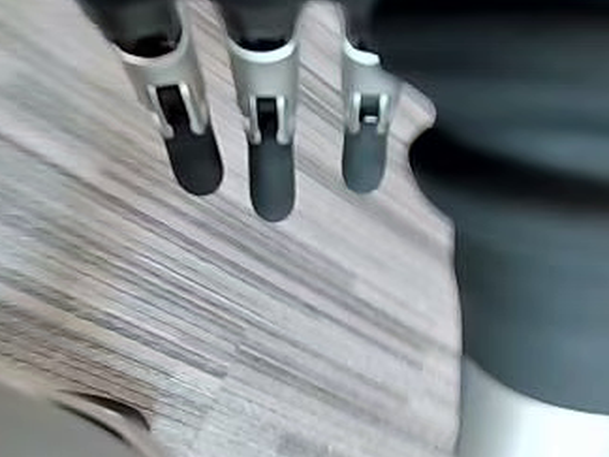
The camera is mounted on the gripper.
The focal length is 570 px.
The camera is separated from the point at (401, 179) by 69cm.
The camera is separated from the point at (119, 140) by 56cm.
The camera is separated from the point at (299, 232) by 62cm.
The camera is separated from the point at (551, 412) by 8cm.
